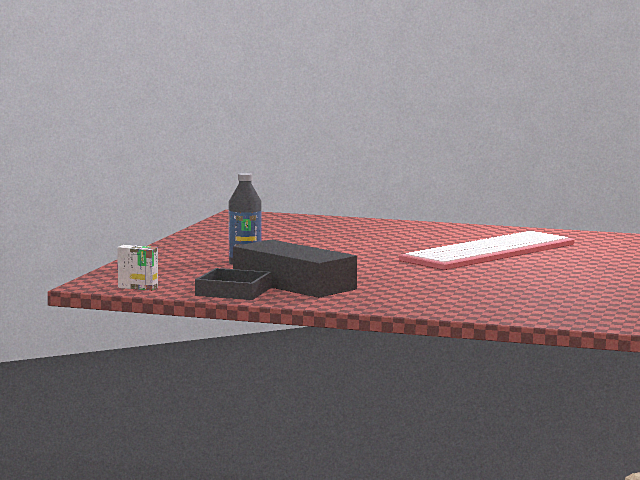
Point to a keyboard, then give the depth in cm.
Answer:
(485, 250), 339.8 cm

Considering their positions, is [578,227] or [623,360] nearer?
[623,360]

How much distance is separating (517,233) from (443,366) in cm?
186.9

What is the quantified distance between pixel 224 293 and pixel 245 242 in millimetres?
311

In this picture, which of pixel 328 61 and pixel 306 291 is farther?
pixel 328 61

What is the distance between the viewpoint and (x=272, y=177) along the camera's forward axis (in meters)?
5.787

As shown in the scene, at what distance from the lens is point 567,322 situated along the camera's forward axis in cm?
282.7

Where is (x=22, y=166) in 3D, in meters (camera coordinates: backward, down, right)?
(-5.338, -0.248, -1.004)

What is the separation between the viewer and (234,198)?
328.5 cm

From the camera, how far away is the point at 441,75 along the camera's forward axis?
19.860 feet

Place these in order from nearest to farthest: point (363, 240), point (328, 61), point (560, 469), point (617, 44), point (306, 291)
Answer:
1. point (306, 291)
2. point (363, 240)
3. point (560, 469)
4. point (328, 61)
5. point (617, 44)

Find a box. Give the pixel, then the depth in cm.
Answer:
(137, 267), 305.3 cm

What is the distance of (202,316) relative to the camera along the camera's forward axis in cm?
296.0

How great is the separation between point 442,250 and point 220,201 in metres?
2.399

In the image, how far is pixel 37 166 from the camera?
17.593ft

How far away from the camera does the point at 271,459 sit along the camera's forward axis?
4423 mm

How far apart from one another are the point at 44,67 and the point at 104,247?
2.178 ft

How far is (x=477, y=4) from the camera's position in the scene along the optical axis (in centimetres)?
607.6

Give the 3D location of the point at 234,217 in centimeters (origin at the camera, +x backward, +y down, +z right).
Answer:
(-328.6, -4.7, -17.8)
